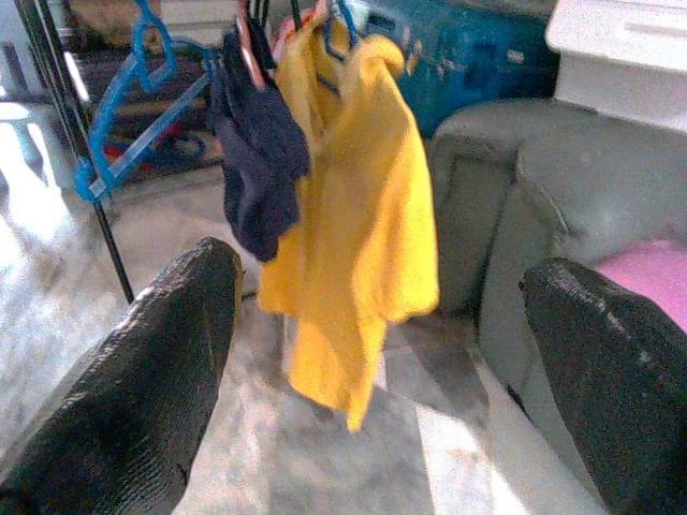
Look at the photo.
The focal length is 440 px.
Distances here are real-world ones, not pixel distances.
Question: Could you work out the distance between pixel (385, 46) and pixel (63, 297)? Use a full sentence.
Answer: A straight line from pixel (385, 46) to pixel (63, 297) would be 106.2 centimetres long.

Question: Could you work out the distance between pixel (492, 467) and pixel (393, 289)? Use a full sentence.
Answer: A straight line from pixel (492, 467) to pixel (393, 289) would be 53.1 centimetres long.

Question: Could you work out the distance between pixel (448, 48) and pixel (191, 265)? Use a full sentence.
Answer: A straight line from pixel (448, 48) to pixel (191, 265) would be 87.4 centimetres long.

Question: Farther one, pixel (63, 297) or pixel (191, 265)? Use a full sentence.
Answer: Out of pixel (63, 297) and pixel (191, 265), the one further from the camera is pixel (63, 297).

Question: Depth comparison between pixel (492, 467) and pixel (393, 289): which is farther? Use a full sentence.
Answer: Between pixel (492, 467) and pixel (393, 289), the more distant from the lens is pixel (492, 467).

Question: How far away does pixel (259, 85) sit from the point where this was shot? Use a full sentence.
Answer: The camera's distance to pixel (259, 85) comes out to 45.3 centimetres.

